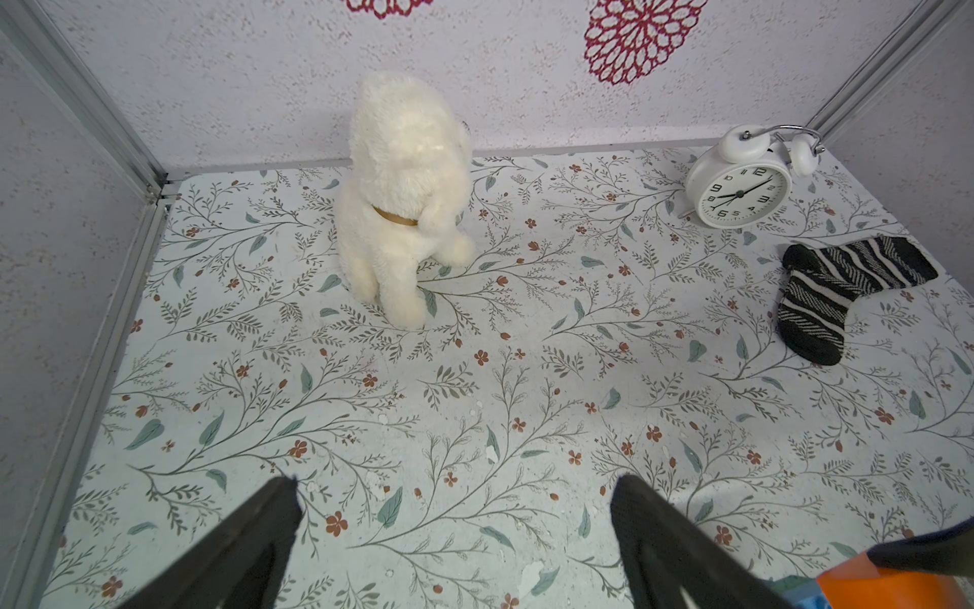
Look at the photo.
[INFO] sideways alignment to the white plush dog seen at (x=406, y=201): 4.8 cm left
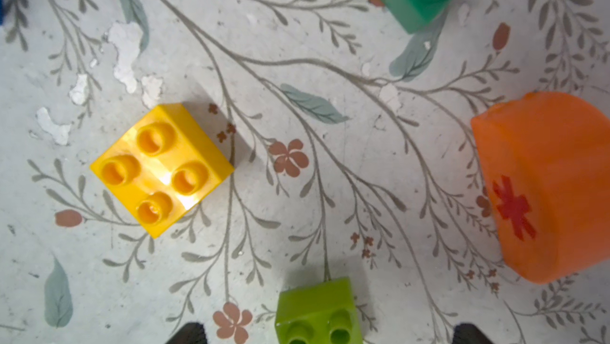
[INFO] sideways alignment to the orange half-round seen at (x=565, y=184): 7.3 cm right
